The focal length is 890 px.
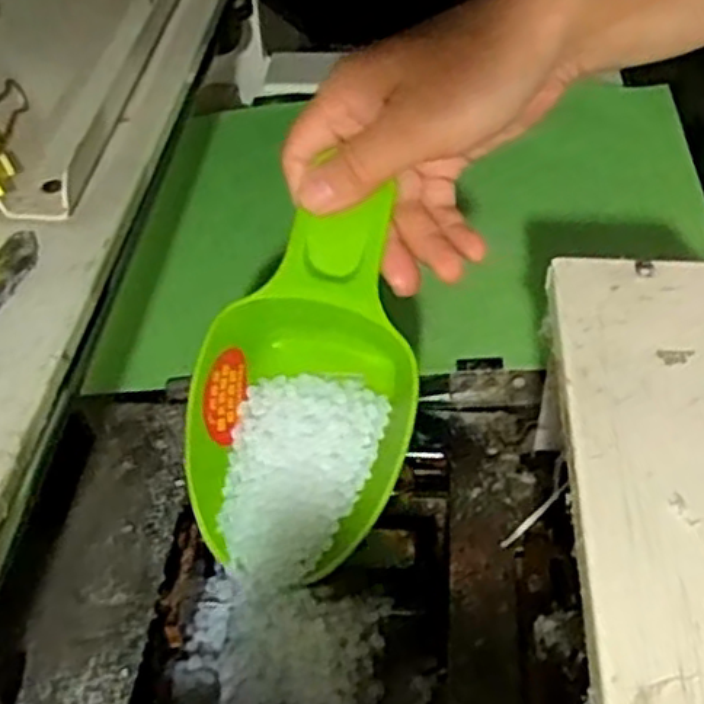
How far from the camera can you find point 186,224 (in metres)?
0.58

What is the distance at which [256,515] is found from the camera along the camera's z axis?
0.38 metres

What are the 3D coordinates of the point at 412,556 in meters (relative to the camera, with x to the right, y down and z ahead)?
(0.027, 0.091, 0.396)

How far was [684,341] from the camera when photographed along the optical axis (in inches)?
12.92

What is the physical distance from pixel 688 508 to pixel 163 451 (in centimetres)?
25.5

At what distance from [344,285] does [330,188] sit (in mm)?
40

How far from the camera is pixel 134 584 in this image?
38.9 cm

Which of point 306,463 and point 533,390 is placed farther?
point 533,390

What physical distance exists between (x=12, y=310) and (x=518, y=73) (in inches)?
8.70

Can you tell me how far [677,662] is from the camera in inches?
9.43

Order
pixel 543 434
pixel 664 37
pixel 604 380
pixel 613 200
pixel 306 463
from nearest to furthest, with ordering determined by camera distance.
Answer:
pixel 604 380 < pixel 664 37 < pixel 306 463 < pixel 543 434 < pixel 613 200

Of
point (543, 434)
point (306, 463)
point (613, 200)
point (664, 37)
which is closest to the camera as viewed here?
point (664, 37)

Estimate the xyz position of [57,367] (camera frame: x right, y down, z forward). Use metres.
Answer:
(-0.114, 0.006, 0.349)

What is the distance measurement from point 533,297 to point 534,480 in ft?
0.41

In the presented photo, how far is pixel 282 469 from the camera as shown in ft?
1.28

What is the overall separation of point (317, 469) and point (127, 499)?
0.10 meters

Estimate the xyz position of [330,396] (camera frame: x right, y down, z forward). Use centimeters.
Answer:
(-0.9, 2.0, 40.1)

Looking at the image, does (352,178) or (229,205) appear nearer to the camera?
(352,178)

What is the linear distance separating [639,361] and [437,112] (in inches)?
4.64

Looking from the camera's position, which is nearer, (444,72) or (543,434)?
(444,72)

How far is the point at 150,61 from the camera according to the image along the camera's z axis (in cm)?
50.4

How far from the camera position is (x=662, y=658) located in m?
0.24

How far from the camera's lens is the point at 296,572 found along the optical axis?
1.213ft
